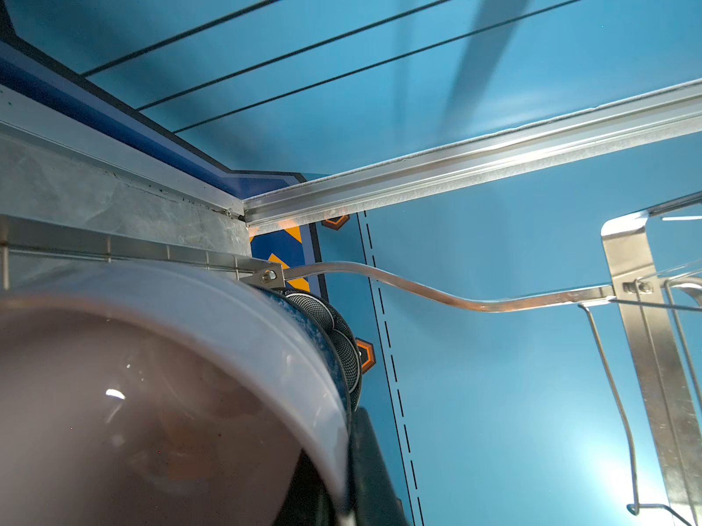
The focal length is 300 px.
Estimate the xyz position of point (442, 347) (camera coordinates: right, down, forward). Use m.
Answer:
(0.125, 0.108, 0.410)

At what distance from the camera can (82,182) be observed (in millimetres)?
172

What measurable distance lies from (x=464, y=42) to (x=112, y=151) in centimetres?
26.9

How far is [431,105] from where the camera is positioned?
0.28 metres

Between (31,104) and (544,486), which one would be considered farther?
(544,486)

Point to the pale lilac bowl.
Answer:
(112, 364)

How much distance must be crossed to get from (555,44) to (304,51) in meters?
0.20

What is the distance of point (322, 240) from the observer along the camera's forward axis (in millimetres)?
438

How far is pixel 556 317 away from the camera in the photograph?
391mm

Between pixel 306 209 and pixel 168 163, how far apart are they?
0.590 ft

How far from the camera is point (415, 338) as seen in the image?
16.37 inches

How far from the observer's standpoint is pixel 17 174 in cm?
14.0

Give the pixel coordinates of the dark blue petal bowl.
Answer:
[345,351]

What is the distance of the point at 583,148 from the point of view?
1.246 feet

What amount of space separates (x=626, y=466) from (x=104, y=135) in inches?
24.75

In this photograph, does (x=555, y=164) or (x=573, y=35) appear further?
(x=555, y=164)

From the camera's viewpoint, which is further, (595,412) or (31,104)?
(595,412)

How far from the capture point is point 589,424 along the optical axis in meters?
0.38

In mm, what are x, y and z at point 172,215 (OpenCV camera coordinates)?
(-150, -37, 242)
